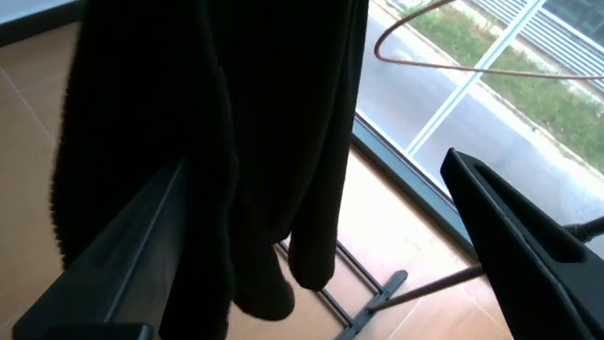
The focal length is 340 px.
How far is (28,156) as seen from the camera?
1.18m

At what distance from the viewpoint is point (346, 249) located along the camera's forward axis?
123.3cm

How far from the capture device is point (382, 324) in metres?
1.13

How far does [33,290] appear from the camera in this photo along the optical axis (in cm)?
96.7

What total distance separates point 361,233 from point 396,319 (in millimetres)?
324

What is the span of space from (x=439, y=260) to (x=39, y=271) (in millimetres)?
1380

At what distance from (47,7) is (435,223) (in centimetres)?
196.0

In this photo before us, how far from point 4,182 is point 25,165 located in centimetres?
8.4

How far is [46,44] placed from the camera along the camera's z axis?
57.72 inches

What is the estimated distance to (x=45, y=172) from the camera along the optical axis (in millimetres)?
1168

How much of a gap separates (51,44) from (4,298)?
1.10m

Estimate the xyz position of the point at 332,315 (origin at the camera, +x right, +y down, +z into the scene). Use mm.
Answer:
(103, 493, 1114)

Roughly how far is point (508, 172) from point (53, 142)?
1656mm

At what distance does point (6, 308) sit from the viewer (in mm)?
931

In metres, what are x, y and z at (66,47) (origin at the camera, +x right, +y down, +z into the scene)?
(-1.060, -0.549, 1.480)

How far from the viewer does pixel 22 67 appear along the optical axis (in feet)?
4.51

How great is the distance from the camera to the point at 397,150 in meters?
1.45

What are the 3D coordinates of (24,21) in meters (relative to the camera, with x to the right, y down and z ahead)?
(-1.225, -0.656, 1.448)
